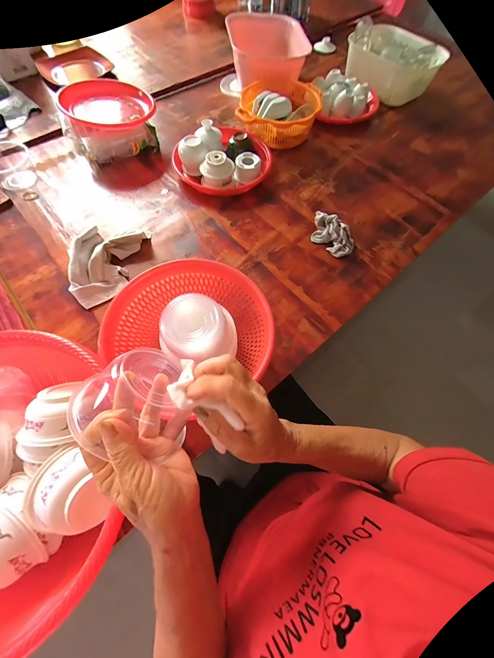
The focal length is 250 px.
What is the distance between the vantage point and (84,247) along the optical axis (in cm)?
51.4

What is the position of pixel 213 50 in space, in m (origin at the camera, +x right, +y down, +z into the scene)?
(-0.122, -1.018, 0.919)

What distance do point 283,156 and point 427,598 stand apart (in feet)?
2.864

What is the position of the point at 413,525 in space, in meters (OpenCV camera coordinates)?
(0.146, 0.172, 0.221)

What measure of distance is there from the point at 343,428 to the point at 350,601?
0.524 feet

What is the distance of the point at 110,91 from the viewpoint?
657mm

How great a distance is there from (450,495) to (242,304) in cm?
36.2

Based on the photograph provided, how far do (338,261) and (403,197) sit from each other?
0.253 m

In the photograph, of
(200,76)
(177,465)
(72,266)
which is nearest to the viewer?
(177,465)

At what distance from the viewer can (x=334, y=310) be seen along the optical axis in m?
0.521

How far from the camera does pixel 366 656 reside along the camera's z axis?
0.158 meters

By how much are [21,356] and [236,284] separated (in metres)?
0.334

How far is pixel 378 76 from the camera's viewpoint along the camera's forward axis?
758 mm

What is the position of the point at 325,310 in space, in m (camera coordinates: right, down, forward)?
(0.160, -0.037, 0.514)

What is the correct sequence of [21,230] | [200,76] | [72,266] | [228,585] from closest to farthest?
[228,585]
[72,266]
[21,230]
[200,76]

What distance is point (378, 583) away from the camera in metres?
0.189

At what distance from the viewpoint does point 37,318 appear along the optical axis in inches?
19.08

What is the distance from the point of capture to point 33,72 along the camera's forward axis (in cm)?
79.6

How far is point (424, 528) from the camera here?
0.213 metres

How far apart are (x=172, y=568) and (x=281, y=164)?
2.643 feet

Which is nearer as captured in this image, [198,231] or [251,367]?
[251,367]

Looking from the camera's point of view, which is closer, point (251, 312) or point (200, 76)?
point (251, 312)

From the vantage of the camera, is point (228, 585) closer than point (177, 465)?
No
